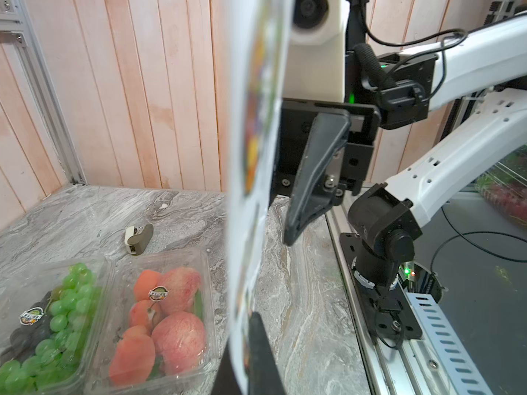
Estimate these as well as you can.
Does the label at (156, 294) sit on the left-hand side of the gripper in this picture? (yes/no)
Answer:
Yes.
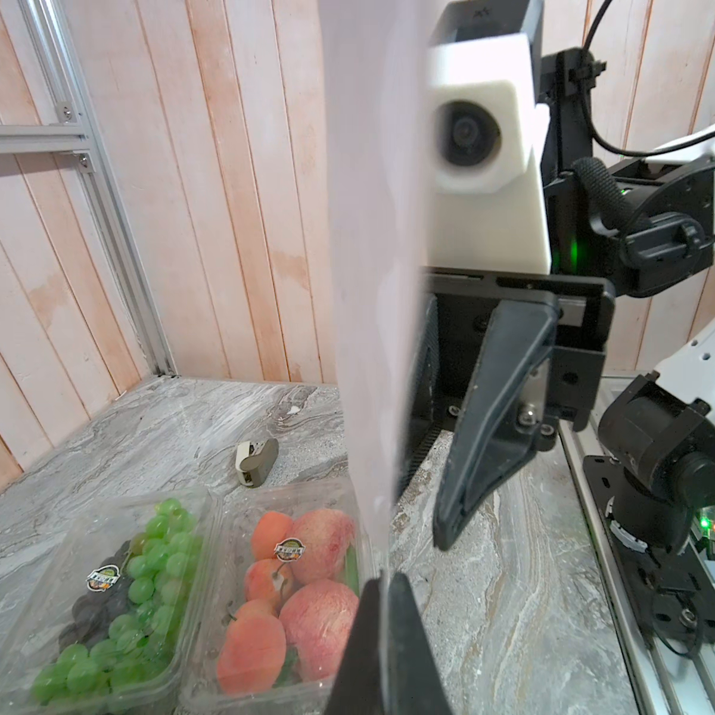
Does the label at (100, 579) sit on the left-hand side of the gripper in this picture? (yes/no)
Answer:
Yes.
